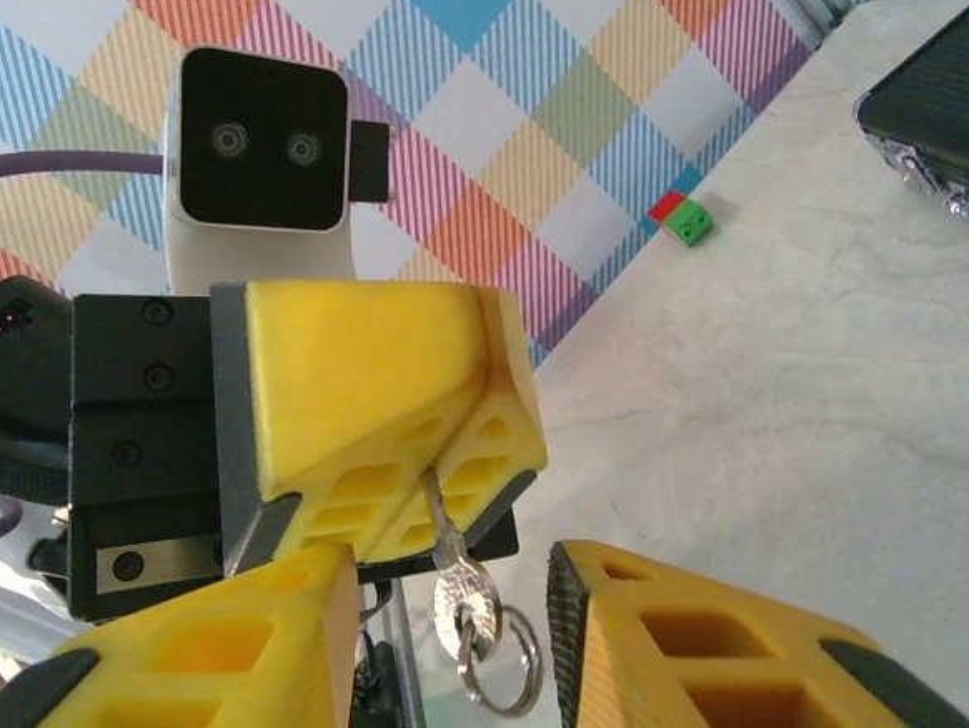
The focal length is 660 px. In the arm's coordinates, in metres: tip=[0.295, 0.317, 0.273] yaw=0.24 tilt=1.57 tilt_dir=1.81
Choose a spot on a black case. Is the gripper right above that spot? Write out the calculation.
Black case: pixel (923, 115)
Spot straight below the gripper: (453, 577)
Error right in the image ≈ 0.195 m
Error up in the image ≈ 0.309 m
Image right, in the arm's axes = (cos(yaw), sin(yaw)) = (cos(0.24), sin(0.24)) = (0.971, 0.238)
Image up, in the arm's axes = (-sin(yaw), cos(yaw)) = (-0.238, 0.971)
Move = error right * image right + error up * image up = 0.195 * (0.971, 0.238) + 0.309 * (-0.238, 0.971) = (0.116, 0.346) m
New position = tip + move = (0.295, 0.317) + (0.116, 0.346) = (0.411, 0.663) m
Distance to move = sqrt(0.116^2 + 0.346^2) = 0.365 m
Lined up (within 0.02 m)? 0.365 >= 0.02, so no
